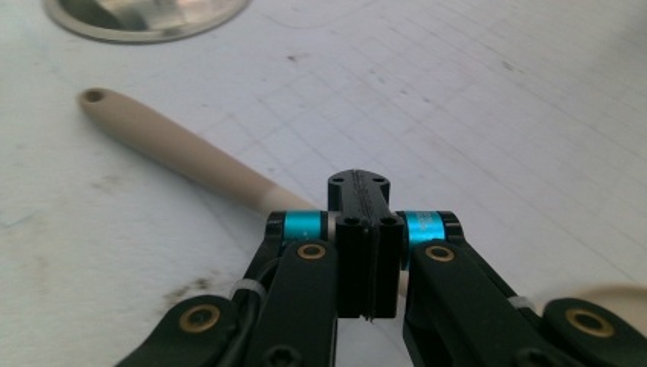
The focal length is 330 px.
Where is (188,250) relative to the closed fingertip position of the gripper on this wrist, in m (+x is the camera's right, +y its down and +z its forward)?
(-0.067, 0.021, 0.028)

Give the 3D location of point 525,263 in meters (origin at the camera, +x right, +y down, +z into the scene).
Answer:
(0.091, 0.036, 0.148)

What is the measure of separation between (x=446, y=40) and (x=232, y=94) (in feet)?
0.513

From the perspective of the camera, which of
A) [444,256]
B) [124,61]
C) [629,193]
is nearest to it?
[444,256]

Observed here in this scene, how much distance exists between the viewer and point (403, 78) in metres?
0.211

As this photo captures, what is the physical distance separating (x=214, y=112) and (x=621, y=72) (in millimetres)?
276

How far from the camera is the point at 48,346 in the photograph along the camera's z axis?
0.390 feet

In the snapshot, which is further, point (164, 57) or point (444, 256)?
point (164, 57)

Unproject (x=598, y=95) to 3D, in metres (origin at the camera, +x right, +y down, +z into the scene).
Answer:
(0.180, -0.057, 0.215)

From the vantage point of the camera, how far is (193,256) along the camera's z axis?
0.460 ft

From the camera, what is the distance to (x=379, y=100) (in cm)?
19.9

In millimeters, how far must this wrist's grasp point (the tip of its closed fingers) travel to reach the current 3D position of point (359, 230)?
42

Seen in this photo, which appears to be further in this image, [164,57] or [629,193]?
[164,57]

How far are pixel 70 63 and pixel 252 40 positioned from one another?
0.367ft

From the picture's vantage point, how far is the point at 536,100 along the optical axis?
0.683 ft

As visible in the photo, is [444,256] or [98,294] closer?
[444,256]

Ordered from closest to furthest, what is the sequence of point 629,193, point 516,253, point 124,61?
point 516,253 → point 629,193 → point 124,61

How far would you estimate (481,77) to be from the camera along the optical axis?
217 millimetres

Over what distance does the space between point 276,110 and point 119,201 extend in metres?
0.092

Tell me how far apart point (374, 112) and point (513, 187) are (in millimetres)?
84

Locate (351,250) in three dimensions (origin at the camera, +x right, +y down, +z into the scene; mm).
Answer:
(6, 15, 73)

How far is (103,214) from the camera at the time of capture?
148 millimetres

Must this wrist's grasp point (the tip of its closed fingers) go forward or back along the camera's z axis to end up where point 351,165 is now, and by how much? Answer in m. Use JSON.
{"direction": "forward", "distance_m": 0.058}

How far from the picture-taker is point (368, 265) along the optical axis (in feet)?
0.240

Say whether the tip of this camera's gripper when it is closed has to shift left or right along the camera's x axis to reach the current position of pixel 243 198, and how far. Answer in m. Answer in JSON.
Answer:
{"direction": "left", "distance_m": 0.045}

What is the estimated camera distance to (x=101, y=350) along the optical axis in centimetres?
11.9

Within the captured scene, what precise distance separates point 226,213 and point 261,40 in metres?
0.132
